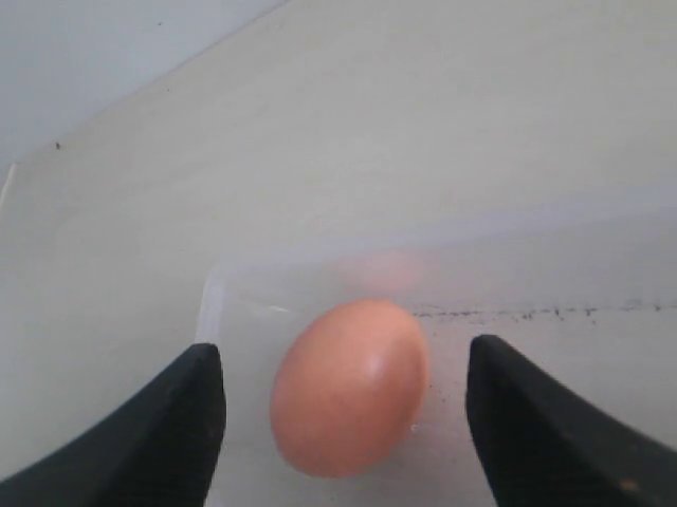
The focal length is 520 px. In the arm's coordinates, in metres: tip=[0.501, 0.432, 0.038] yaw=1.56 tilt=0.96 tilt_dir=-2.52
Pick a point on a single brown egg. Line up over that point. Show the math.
Single brown egg: pixel (349, 386)
Going straight down, the gripper lands at: (419, 389)
Error right in the image ≈ -0.014 m
Error up in the image ≈ 0.001 m
Image right, in the arm's axes = (cos(yaw), sin(yaw)) = (cos(1.56), sin(1.56)) = (0.011, 1.000)
Image up, in the arm's axes = (-sin(yaw), cos(yaw)) = (-1.000, 0.011)
Move = error right × image right + error up × image up = -0.014 × (0.011, 1.000) + 0.001 × (-1.000, 0.011) = (-0.001, -0.014) m
New position = tip + move = (0.501, 0.432) + (-0.001, -0.014) = (0.500, 0.418) m
Distance to move = √((-0.001)² + (-0.014)²) = 0.014 m
Lined up already (within 0.02 m)? 0.014 < 0.02, so yes
